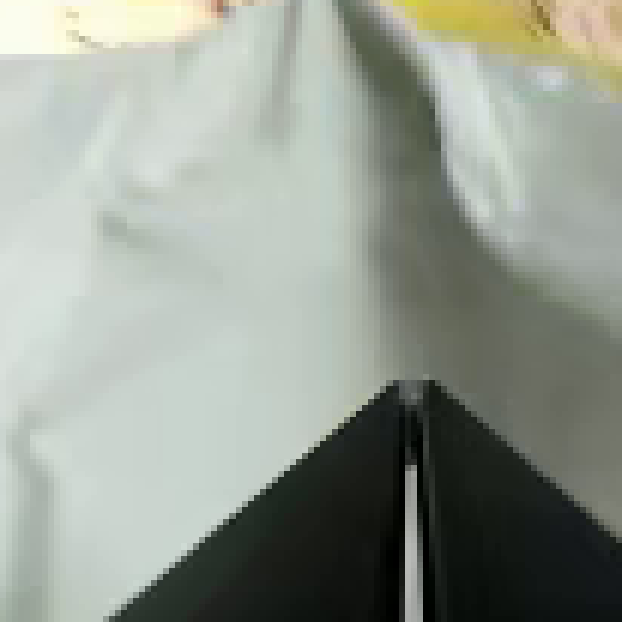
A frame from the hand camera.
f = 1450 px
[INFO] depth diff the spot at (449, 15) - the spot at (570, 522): 25.6 centimeters
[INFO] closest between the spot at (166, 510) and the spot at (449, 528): the spot at (449, 528)
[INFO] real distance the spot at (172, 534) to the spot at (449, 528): 17.0 centimeters
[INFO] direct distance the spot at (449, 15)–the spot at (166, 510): 16.7 centimeters
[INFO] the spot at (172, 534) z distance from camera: 30.4 centimeters
